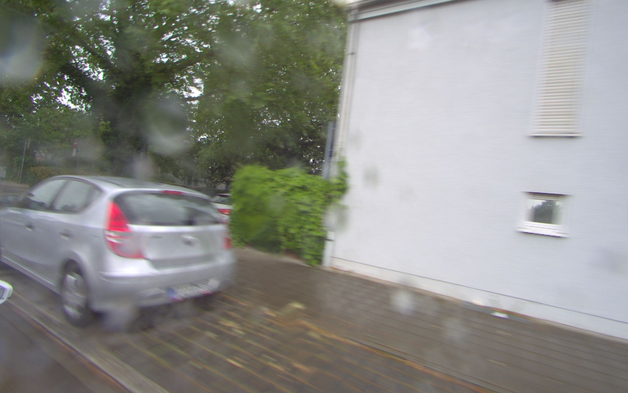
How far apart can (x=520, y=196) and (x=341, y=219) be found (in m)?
3.41

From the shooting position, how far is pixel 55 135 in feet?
86.4

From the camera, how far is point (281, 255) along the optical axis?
7.90 m

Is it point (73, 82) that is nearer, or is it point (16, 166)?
point (73, 82)

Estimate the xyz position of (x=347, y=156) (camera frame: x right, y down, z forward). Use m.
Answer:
(0.72, -1.06, 7.24)

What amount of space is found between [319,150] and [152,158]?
1960 centimetres

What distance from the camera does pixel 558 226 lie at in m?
5.31

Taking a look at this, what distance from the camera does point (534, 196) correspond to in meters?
5.49

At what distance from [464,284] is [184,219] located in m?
4.89

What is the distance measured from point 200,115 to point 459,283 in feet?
62.0

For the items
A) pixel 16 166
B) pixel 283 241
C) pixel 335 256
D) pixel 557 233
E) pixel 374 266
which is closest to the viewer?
pixel 557 233

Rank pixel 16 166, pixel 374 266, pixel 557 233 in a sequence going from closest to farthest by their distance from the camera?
pixel 557 233 < pixel 374 266 < pixel 16 166

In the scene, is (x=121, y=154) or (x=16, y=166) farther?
(x=16, y=166)

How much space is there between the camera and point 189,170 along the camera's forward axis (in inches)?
1725

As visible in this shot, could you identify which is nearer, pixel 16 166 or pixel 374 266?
pixel 374 266

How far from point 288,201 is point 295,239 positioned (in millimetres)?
891

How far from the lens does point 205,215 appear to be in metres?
4.24

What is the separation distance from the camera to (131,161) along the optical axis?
14.5m

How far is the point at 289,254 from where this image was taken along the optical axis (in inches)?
313

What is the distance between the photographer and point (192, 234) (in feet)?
11.7

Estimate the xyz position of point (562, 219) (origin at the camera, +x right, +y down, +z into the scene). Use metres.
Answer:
(4.02, 0.23, 5.26)

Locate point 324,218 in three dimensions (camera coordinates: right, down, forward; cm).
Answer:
(20, 28, 727)

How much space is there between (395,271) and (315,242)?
72.9 inches
